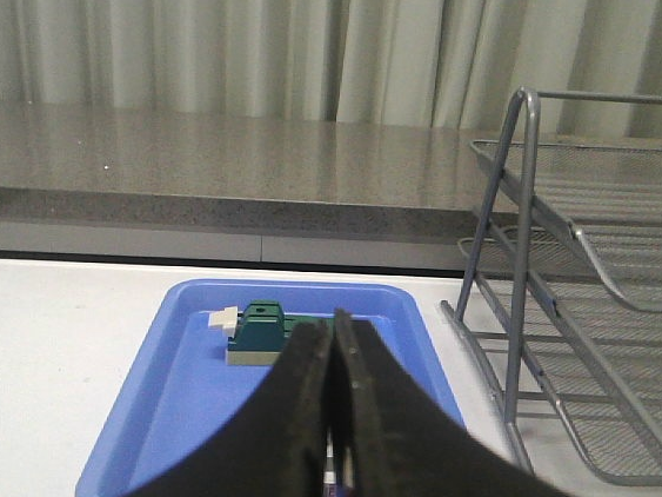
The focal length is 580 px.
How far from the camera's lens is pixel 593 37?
48.20 inches

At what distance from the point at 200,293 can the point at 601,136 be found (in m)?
0.997

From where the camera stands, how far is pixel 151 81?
1223 millimetres

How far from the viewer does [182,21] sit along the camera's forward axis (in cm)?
114.6

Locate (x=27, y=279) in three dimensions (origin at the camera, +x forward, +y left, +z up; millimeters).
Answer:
(680, 354, -36)

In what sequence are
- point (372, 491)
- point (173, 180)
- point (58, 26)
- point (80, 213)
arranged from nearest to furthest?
point (372, 491)
point (80, 213)
point (173, 180)
point (58, 26)

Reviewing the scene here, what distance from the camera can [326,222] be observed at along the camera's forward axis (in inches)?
28.67

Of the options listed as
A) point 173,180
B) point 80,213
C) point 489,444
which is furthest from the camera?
point 173,180

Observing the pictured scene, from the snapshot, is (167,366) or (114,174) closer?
(167,366)

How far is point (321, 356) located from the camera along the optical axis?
0.339 feet

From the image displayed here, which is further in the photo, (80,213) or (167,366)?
(80,213)

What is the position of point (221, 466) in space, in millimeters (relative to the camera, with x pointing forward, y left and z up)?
(68, 13, -25)

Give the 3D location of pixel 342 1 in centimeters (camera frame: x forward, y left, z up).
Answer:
(116.8, -2.4, 50.5)

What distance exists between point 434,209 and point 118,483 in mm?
476

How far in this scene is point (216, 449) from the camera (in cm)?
7.2

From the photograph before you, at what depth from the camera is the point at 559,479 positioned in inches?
17.54

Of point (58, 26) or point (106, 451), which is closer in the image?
point (106, 451)

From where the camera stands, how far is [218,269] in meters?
0.743

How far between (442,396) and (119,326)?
1.095 ft

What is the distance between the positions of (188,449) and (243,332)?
0.395 feet

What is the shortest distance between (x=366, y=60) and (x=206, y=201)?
0.647 meters

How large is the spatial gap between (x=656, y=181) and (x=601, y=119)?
69.3cm

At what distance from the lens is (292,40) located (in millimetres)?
1200
